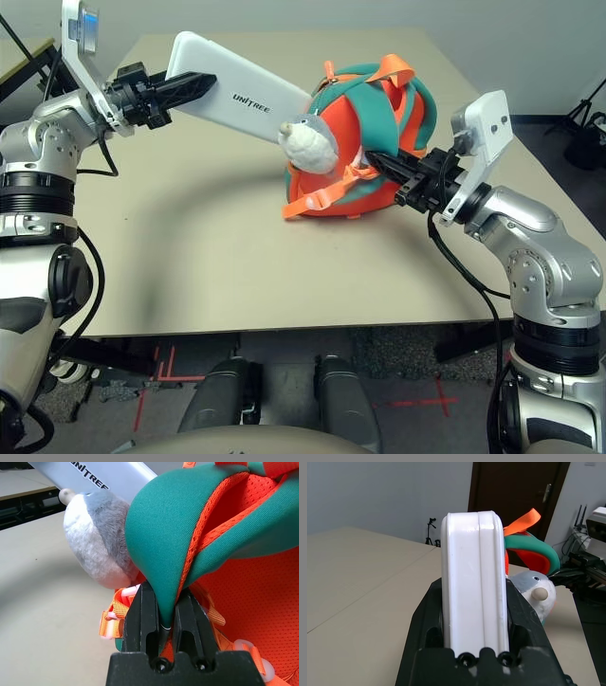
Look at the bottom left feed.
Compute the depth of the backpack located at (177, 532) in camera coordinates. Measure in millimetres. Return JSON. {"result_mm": 77}
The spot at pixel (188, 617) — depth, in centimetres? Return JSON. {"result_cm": 8}
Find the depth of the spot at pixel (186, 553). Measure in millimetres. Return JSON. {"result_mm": 76}
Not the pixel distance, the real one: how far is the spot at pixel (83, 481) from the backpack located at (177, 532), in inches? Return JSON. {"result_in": 7}
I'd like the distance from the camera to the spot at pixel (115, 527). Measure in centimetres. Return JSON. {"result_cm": 15}
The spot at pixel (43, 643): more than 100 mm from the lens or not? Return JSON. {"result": true}
